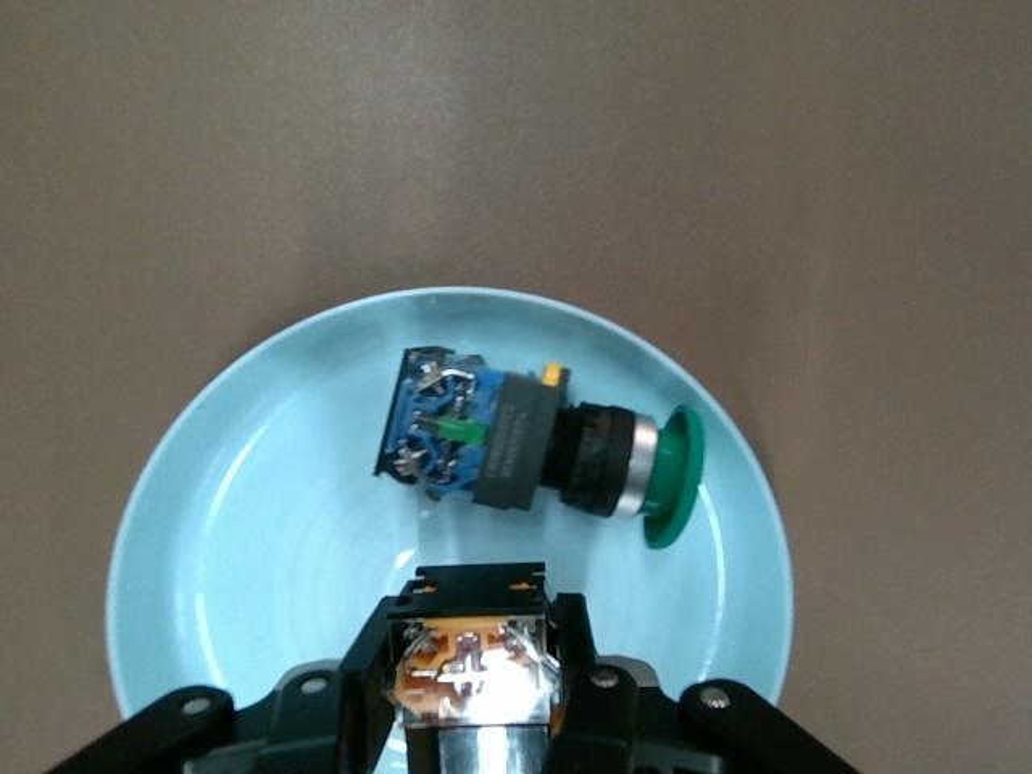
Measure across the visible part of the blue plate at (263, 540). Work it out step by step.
True span ≈ 16.7 cm
Edge pixels: (128, 504), (770, 489)
Apparent span = √((770 - 128)² + (504 - 489)²) = 642 px
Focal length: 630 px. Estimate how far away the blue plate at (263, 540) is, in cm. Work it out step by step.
Depth = focal length × true span / apparent span = 630 × 16.7 / 642 = 16.4 cm
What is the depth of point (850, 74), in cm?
17.3
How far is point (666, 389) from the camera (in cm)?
16.5
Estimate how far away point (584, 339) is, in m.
0.17
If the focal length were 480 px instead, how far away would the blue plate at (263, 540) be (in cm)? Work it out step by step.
Depth = focal length × true span / apparent span = 480 × 16.7 / 642 = 12.5 cm
